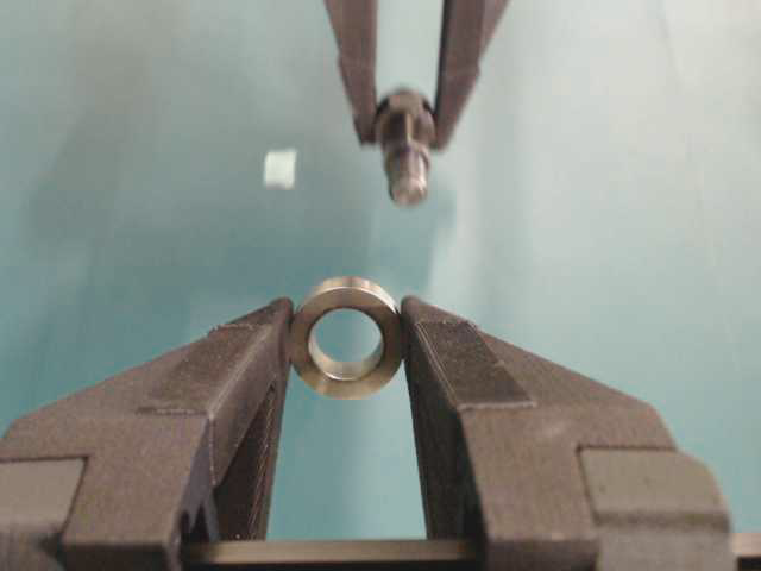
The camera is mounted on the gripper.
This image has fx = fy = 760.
| object width the small pale scrap (meters) | 0.012 |
